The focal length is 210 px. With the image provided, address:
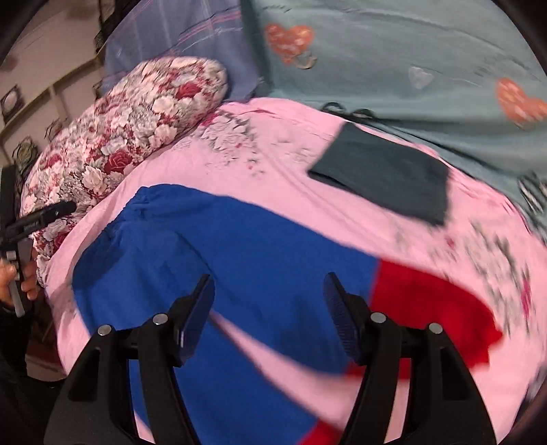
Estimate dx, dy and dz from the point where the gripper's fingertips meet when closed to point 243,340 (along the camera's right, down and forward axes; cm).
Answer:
(-3.0, 8.9, 7.1)

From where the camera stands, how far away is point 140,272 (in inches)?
9.24

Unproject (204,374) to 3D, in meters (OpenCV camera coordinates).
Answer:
(-0.068, 0.153, 0.166)

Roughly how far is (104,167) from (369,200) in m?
0.562

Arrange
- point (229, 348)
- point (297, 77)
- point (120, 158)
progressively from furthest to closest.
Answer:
1. point (297, 77)
2. point (120, 158)
3. point (229, 348)

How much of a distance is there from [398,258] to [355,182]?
5.29 inches

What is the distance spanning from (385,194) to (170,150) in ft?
1.645

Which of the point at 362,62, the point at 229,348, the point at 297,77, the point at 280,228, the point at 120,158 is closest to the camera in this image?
the point at 229,348

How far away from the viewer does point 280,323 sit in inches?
8.04

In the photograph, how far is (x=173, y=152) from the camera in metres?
0.468

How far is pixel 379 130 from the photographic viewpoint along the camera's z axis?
15.35 inches

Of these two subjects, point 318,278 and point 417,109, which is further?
point 417,109

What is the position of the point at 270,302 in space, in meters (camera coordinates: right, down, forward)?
(-0.001, 0.086, 0.220)

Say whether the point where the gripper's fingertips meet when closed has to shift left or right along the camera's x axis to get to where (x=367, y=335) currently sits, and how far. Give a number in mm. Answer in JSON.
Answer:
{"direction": "right", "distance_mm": 36}

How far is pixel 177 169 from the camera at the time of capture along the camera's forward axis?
0.417m

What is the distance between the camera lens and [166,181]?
397mm

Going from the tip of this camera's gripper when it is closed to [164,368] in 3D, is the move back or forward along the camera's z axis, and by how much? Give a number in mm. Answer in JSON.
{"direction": "back", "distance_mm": 83}

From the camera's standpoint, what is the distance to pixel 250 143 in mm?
435

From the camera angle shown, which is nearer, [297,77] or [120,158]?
[120,158]

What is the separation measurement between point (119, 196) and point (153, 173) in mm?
99

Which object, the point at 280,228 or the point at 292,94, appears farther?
the point at 292,94

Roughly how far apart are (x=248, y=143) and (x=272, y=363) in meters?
0.413

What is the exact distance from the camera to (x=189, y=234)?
0.278 meters

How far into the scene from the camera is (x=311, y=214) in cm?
30.0

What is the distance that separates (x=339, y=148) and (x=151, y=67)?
0.732m

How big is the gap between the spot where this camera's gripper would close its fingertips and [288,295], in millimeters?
105

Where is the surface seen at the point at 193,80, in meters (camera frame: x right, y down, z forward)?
(-0.221, -0.408, 0.467)
